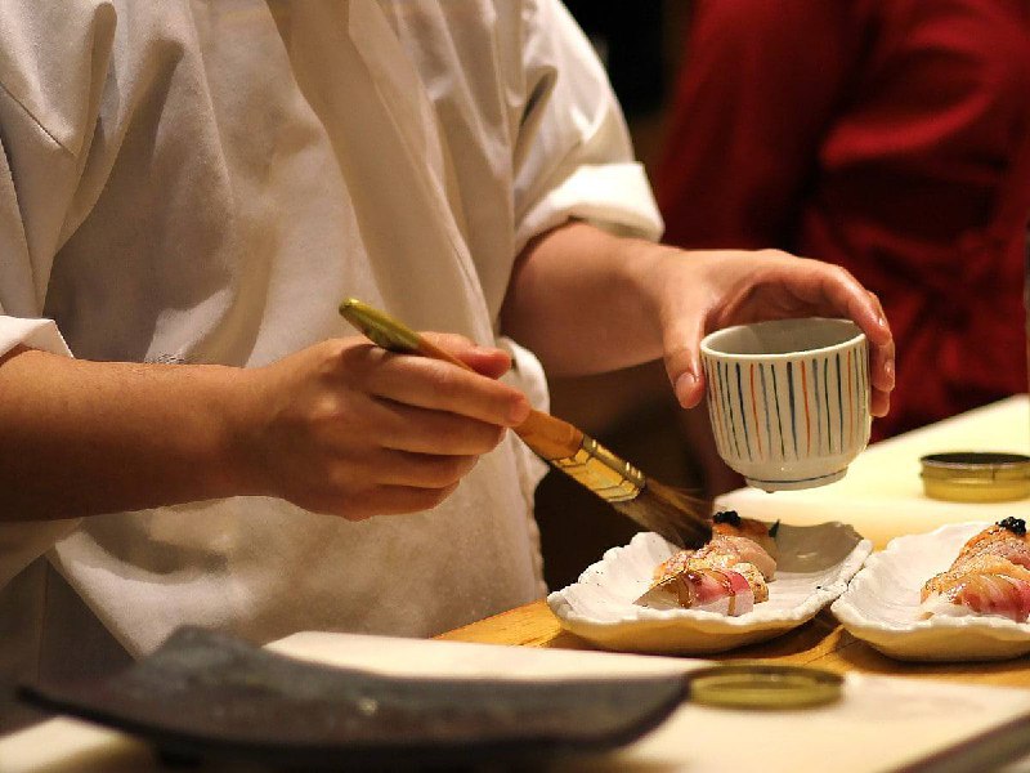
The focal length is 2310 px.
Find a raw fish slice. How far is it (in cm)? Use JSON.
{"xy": [702, 591], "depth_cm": 97.4}
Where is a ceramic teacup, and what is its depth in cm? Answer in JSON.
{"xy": [788, 400], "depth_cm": 105.1}
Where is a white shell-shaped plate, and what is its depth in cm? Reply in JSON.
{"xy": [707, 630], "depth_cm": 95.0}
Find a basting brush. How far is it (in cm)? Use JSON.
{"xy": [567, 447], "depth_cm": 99.9}
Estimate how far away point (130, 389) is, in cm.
97.9
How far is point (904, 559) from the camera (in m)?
1.036
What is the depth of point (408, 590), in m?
1.152
